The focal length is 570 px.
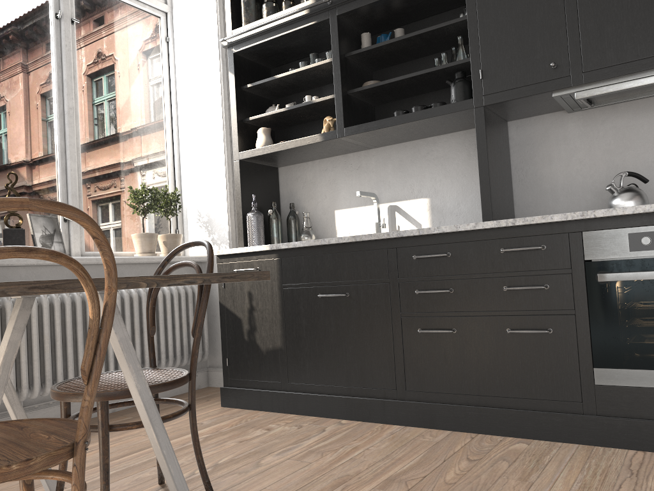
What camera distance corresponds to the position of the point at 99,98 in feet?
12.6

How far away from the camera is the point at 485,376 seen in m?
2.55

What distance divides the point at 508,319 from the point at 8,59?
3.16m

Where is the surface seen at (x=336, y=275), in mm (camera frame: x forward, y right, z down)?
(2991, 49, 131)

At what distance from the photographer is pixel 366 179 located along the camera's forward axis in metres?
3.59

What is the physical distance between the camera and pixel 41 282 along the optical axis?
1.17m

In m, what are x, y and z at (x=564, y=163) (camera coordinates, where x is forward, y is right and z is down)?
(2.94, 1.23, -0.45)

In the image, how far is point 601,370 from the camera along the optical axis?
2.29m

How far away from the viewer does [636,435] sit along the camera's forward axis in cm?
220

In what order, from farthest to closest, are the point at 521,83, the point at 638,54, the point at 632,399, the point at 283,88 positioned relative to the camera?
the point at 283,88
the point at 521,83
the point at 638,54
the point at 632,399

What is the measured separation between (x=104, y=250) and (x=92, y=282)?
68mm

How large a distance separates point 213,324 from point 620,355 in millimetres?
2752

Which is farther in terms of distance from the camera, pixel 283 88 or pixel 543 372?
pixel 283 88

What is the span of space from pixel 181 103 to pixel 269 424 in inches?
102

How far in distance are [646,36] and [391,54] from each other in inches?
52.7

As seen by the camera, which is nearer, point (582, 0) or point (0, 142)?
point (582, 0)

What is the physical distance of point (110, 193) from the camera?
387 centimetres

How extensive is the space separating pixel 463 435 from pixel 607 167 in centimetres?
150

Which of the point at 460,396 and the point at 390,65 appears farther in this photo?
the point at 390,65

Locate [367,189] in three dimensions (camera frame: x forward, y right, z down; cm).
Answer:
(359, 26, -38)

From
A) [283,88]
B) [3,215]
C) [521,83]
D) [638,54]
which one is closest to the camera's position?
[638,54]

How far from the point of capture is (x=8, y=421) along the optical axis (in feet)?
4.49

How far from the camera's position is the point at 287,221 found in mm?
3763
